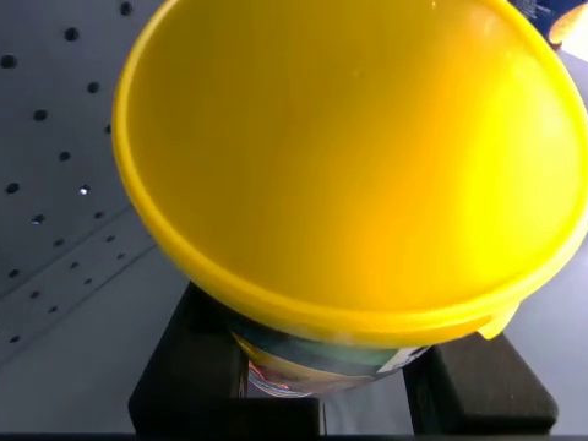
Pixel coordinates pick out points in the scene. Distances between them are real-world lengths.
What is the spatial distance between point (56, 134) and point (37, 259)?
0.241ft

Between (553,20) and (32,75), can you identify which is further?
(553,20)

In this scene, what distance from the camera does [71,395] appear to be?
22.3 cm

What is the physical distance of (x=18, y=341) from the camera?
23.1cm

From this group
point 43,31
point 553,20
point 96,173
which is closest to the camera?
point 43,31

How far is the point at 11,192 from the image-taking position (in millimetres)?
182

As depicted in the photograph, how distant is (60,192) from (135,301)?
8.8 cm

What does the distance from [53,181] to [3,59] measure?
0.06 metres

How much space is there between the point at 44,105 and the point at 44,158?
0.085 ft

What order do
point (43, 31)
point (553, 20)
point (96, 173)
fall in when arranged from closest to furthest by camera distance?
point (43, 31)
point (96, 173)
point (553, 20)

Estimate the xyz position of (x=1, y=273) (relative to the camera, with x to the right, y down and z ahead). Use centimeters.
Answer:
(-15.0, 2.7, 20.0)

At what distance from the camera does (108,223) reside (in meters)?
0.24

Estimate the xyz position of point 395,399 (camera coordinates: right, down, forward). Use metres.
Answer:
(0.059, 0.105, 0.231)

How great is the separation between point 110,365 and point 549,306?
289mm

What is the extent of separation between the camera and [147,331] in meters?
0.25

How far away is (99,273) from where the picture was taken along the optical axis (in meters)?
0.25

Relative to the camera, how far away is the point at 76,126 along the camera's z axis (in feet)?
0.62

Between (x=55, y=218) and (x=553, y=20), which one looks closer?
(x=55, y=218)

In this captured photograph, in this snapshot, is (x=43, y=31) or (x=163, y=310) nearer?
(x=43, y=31)

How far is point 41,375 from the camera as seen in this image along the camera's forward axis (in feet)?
0.75

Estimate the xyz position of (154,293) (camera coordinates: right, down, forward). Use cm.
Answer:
(-9.2, 4.8, 26.0)

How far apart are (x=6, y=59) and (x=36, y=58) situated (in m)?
0.01

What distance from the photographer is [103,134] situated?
0.20 metres
